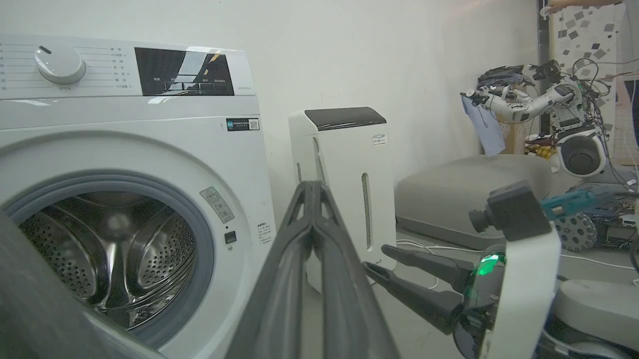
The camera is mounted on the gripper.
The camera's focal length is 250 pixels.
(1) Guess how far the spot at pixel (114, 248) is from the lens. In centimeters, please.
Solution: About 42.1 cm.
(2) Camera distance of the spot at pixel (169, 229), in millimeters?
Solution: The camera is 459 mm from the spot at pixel (169, 229).
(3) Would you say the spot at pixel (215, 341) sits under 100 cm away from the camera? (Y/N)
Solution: Y
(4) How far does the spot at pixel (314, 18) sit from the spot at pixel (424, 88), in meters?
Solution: 0.821 m
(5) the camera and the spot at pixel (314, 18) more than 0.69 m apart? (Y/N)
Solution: Y
